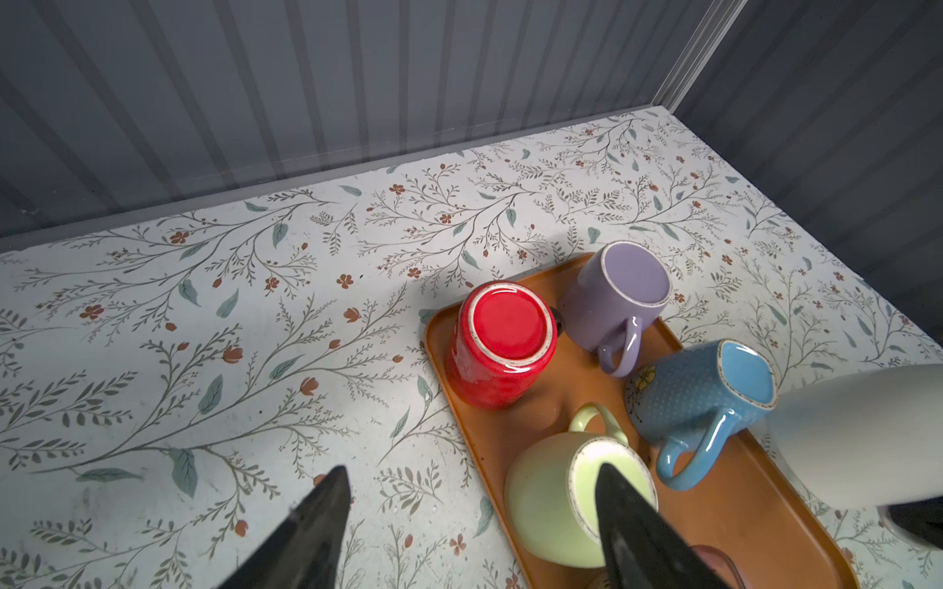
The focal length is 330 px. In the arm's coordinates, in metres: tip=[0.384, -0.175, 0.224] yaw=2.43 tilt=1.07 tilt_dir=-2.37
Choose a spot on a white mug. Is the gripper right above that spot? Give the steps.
White mug: at (863, 438)
Spot straight below the gripper: (430, 518)
Gap right in the picture ≈ 0.281 m
Gap up in the picture ≈ 0.037 m
Picture right, in the arm's axes = (cos(yaw), sin(yaw)) = (cos(2.43), sin(2.43)) = (-0.757, 0.653)
Picture up, in the arm's axes = (-sin(yaw), cos(yaw)) = (-0.653, -0.757)
Move = gap right × picture right + gap up × picture up = 0.281 × (-0.757, 0.653) + 0.037 × (-0.653, -0.757) = (-0.237, 0.155) m
Target = tip + move = (0.384, -0.175) + (-0.237, 0.155) = (0.147, -0.020) m
Distance to move = √((-0.237)² + 0.155²) = 0.283 m
Lined up (within 0.02 m)? 0.283 ≥ 0.02, so no
